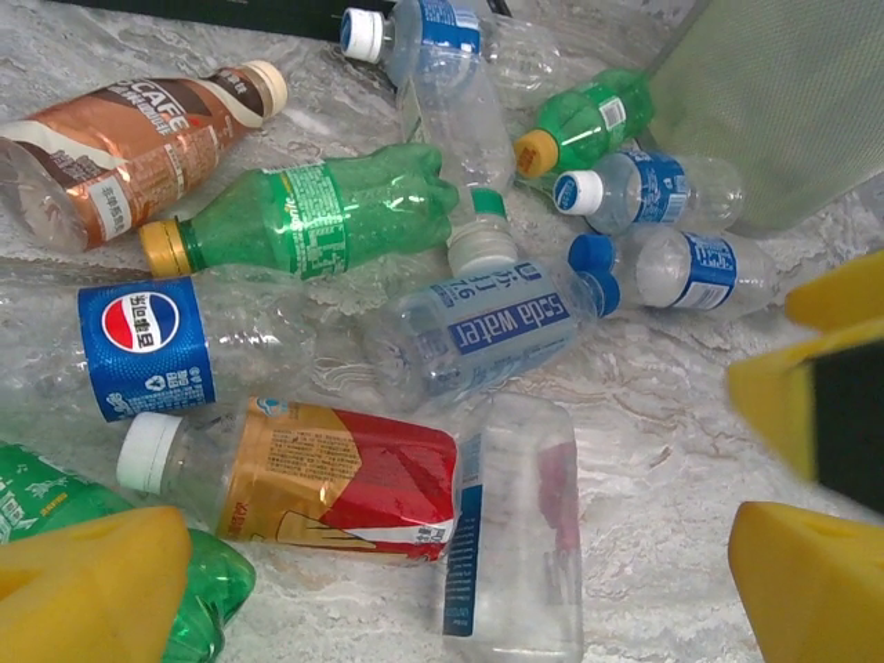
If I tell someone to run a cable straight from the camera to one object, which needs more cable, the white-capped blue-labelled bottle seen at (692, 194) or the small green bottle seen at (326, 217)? The white-capped blue-labelled bottle
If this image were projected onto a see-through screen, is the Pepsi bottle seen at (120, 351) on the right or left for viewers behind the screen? Right
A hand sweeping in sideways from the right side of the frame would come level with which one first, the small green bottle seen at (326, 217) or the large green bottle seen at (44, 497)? The small green bottle
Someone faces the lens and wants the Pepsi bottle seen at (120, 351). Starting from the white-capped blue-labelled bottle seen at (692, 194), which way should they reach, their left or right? Right
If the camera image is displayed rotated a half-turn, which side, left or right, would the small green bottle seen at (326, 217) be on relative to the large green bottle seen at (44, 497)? Left
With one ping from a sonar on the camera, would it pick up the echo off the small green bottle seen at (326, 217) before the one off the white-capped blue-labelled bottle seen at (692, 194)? Yes
